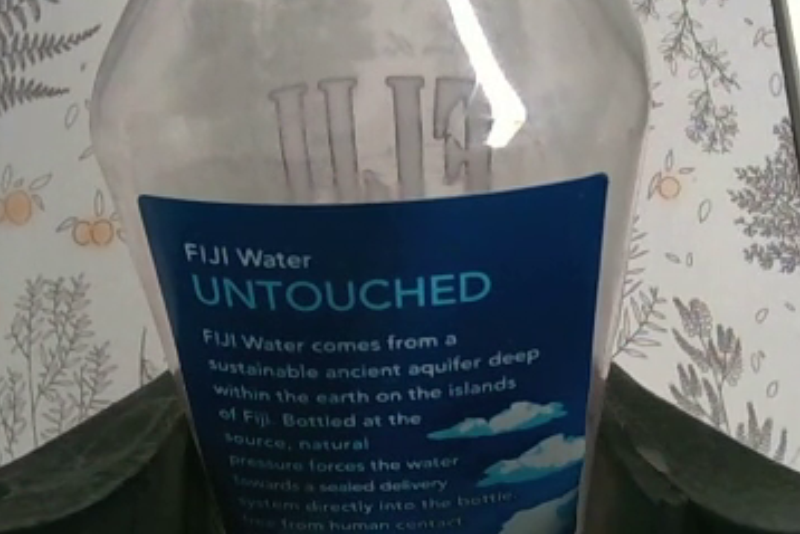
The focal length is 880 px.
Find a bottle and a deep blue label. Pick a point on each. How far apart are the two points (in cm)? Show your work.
Bottle: at (374, 92), depth ~ 7.2 cm
Deep blue label: at (389, 372), depth ~ 8.0 cm
Gap across the image ~ 2.4 cm
Depth gap = 8.0 - 7.2 = 0.8 cm
Total distance = sqrt(gap across the image**2 + depth gap**2) = sqrt(2.4**2 + 0.8**2) = 2.5 cm
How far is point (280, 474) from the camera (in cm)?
8.9
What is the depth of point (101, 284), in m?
0.33
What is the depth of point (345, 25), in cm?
7.2
